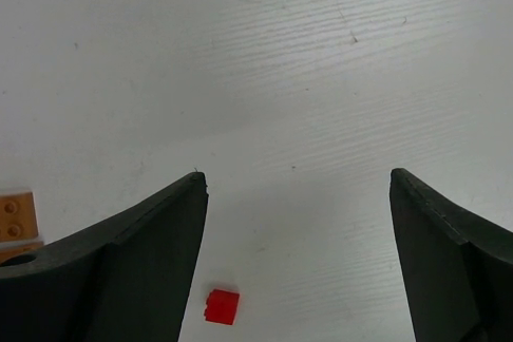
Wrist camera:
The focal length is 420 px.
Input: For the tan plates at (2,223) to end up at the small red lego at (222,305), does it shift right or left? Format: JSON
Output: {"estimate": "right"}
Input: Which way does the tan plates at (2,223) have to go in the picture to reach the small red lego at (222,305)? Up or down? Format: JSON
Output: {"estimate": "down"}
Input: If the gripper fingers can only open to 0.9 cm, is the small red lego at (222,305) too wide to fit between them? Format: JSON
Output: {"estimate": true}
